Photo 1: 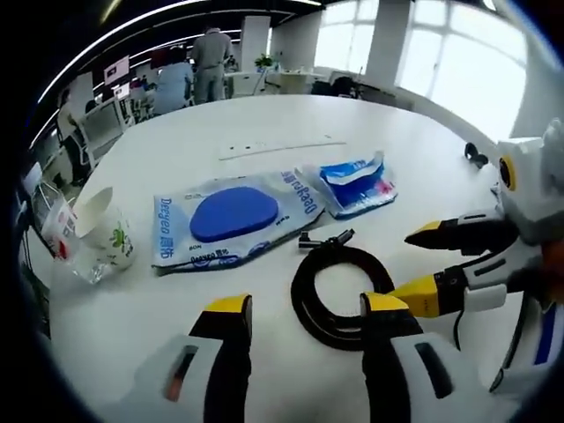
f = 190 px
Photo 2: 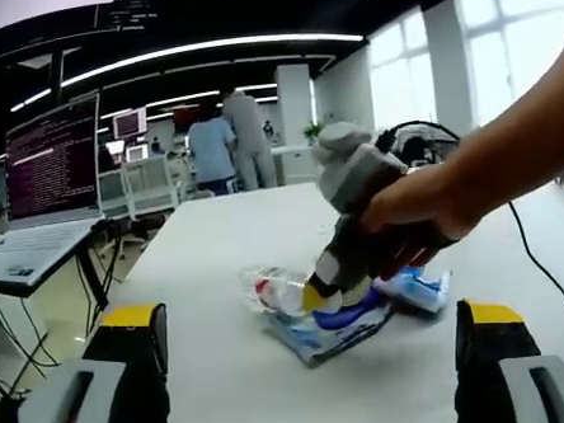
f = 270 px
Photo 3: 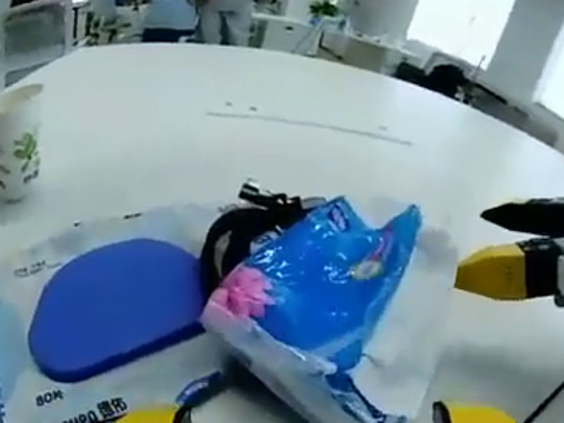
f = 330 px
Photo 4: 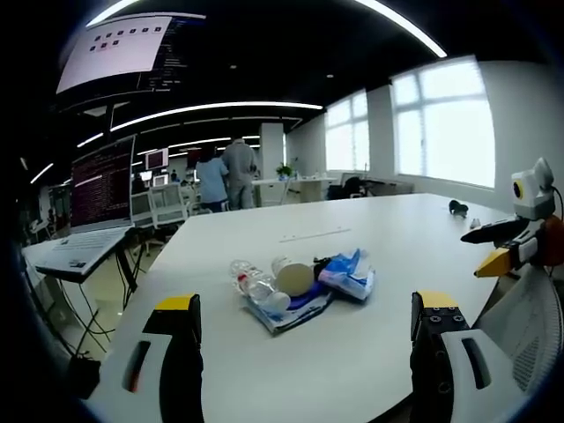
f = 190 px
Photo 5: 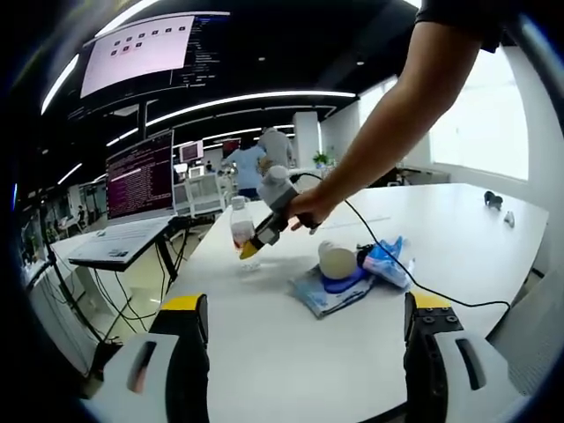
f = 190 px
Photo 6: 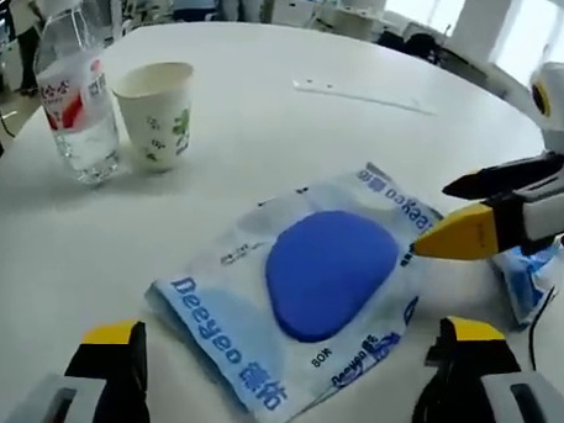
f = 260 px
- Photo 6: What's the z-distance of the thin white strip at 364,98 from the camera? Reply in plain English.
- Its depth is about 15.6 inches.
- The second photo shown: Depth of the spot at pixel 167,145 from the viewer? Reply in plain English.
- 219.3 inches or so.
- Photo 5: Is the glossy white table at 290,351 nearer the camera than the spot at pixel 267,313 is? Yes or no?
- Yes.
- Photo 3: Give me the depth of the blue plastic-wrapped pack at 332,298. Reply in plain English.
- Around 5.5 inches.
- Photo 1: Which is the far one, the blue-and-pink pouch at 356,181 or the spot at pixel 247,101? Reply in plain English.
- The spot at pixel 247,101.
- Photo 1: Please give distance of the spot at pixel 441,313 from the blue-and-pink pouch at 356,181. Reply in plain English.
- My estimate is 7.9 inches.
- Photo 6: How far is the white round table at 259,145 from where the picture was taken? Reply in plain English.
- Somewhere near 10.3 inches.
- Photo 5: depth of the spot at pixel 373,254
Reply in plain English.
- About 15.0 inches.
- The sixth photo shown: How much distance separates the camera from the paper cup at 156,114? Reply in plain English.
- Roughly 6.6 inches.
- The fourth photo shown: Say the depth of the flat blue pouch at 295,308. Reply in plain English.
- Close to 12.2 inches.
